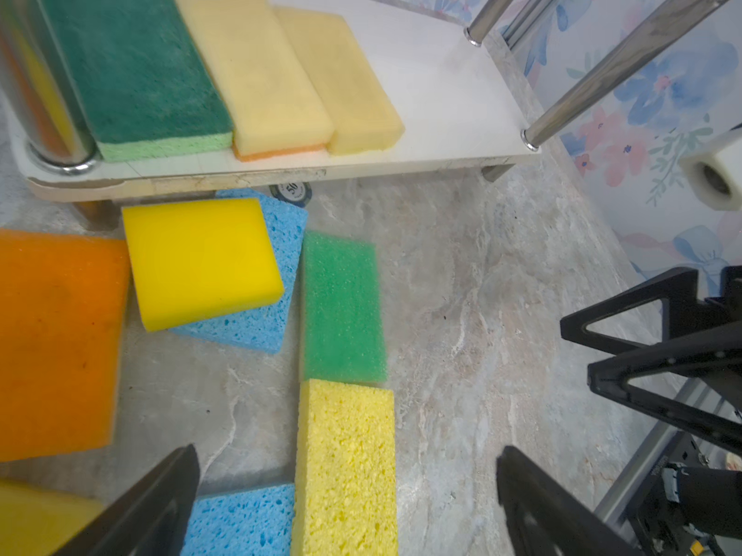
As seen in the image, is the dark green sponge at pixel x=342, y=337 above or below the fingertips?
above
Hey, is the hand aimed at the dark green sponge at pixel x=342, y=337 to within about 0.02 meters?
no
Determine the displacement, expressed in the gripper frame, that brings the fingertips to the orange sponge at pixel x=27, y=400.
0.160 meters to the left, then 0.031 meters down, then 0.057 meters forward
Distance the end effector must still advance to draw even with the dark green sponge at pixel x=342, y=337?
~0.140 meters
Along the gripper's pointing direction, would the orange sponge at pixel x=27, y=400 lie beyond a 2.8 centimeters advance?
yes
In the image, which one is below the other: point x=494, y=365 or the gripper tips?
the gripper tips
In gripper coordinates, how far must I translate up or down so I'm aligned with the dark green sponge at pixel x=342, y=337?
0.056 meters down
